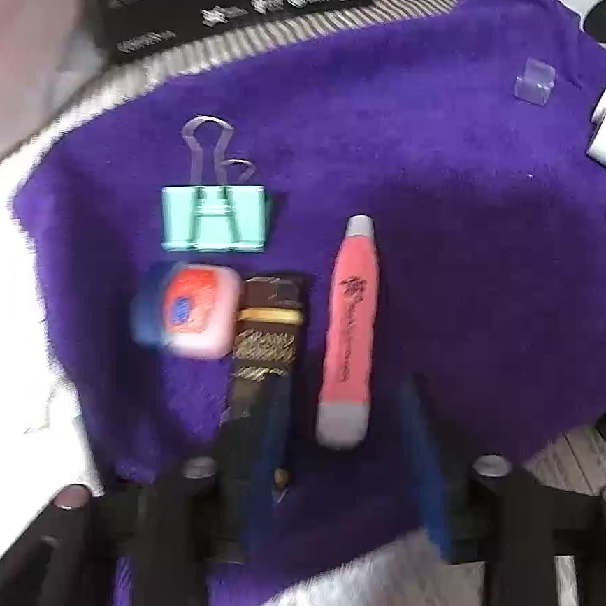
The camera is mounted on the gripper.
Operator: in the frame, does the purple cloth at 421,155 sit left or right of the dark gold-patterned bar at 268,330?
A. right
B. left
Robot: A
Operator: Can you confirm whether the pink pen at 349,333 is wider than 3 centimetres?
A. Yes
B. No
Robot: B
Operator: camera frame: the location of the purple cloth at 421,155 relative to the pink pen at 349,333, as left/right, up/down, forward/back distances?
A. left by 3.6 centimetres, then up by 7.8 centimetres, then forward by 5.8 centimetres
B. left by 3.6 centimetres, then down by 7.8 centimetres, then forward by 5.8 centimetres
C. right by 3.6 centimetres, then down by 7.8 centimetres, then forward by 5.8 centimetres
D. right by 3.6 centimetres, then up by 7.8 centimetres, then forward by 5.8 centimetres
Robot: D
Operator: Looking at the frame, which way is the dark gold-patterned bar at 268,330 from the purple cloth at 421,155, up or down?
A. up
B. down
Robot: B
